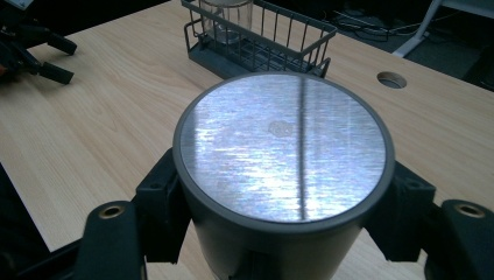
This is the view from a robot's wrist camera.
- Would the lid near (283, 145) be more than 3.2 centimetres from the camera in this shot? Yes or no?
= Yes
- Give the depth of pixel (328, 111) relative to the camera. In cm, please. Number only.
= 7.9
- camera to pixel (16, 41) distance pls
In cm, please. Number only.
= 37.1
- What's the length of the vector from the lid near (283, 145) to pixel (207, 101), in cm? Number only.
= 2.9
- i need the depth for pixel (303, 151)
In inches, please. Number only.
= 2.7
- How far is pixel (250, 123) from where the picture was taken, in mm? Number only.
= 75
